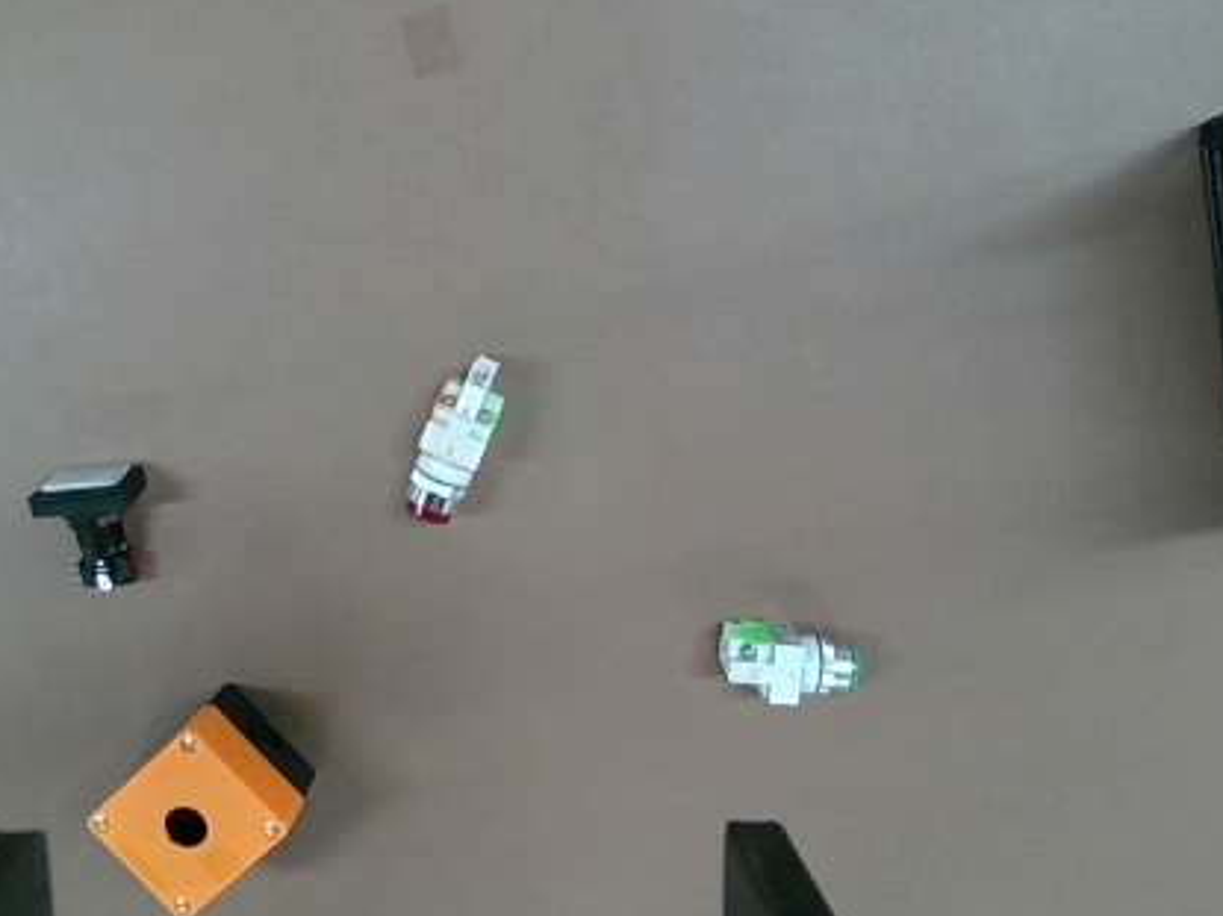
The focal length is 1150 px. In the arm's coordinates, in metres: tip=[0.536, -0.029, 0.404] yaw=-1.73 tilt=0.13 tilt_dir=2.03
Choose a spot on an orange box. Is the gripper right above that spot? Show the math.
Orange box: pixel (210, 805)
Going straight down, the gripper lands at: (536, 408)
Gap right in the picture ≈ -0.157 m
Gap up in the picture ≈ -0.186 m
Picture right, in the arm's axes = (cos(yaw), sin(yaw)) = (cos(-1.73), sin(-1.73)) = (-0.159, -0.987)
Picture up, in the arm's axes = (-sin(yaw), cos(yaw)) = (0.987, -0.159)
Move = gap right × picture right + gap up × picture up = -0.157 × (-0.159, -0.987) + (-0.186) × (0.987, -0.159) = (-0.159, 0.185) m
New position = tip + move = (0.536, -0.029) + (-0.159, 0.185) = (0.377, 0.156) m
Length of the move = √((-0.159)² + 0.185²) = 0.244 m
Lined up (within 0.02 m)? 0.244 ≥ 0.02, so no
